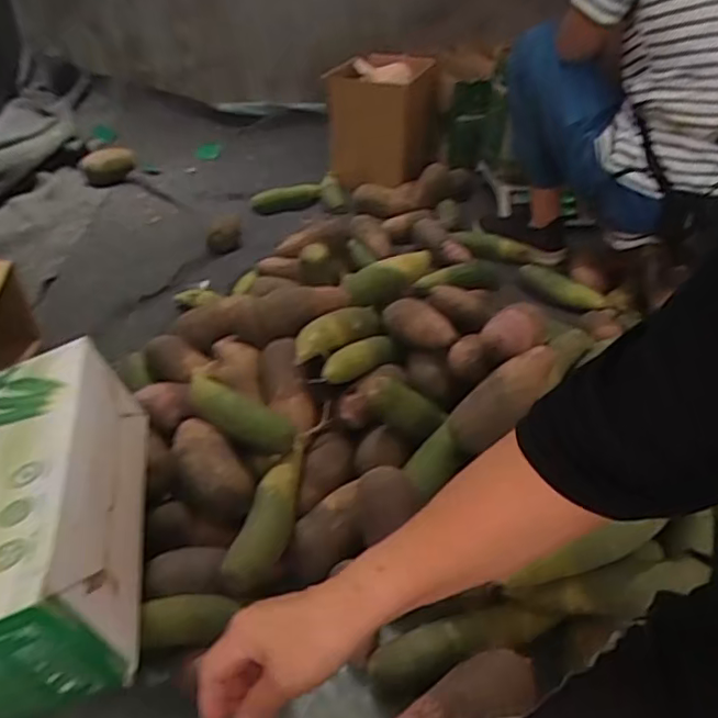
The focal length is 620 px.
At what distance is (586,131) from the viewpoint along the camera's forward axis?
3.766 ft

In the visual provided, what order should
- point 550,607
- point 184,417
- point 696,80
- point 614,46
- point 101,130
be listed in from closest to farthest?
1. point 550,607
2. point 184,417
3. point 696,80
4. point 614,46
5. point 101,130

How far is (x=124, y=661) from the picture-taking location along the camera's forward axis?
1.703 ft

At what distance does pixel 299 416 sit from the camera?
35.01 inches

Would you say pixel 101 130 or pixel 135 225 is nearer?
pixel 135 225

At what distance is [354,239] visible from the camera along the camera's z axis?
1376 mm

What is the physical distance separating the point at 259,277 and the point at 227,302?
171 millimetres

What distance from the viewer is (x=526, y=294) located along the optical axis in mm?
1276

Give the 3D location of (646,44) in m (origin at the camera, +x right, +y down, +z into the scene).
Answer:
(0.488, -0.535, 1.056)

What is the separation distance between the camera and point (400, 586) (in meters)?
0.385

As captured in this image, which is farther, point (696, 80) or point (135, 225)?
point (135, 225)

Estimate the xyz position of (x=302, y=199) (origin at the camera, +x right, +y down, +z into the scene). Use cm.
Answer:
(-14.7, -41.7, 162.1)

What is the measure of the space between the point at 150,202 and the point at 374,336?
3.232 feet

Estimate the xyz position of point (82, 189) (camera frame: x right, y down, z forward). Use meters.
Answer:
(-0.764, -0.469, 1.718)

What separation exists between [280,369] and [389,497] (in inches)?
9.90

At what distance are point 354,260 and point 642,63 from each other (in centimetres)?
65.7

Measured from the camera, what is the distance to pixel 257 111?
2.197 m

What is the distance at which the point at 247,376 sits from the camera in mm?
937

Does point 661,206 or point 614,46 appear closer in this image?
point 661,206

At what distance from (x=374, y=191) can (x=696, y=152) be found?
78.0 centimetres

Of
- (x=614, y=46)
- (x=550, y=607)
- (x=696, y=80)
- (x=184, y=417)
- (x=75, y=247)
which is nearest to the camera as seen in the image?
(x=550, y=607)

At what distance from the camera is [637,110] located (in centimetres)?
107.6

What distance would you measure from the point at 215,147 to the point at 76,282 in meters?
0.725
